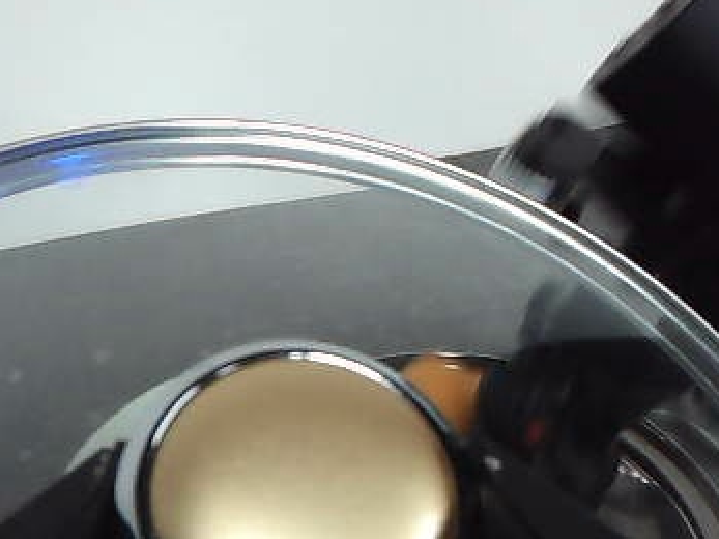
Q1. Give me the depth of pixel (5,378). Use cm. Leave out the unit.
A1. 69.3

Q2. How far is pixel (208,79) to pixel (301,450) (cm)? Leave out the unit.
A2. 74.2

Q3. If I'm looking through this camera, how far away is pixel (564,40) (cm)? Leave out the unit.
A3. 92.4

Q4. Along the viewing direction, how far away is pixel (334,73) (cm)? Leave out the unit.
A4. 85.5

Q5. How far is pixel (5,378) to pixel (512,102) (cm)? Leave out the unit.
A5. 54.8

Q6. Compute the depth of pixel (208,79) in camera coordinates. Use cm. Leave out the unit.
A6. 81.4

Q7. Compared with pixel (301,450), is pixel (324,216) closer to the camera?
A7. No

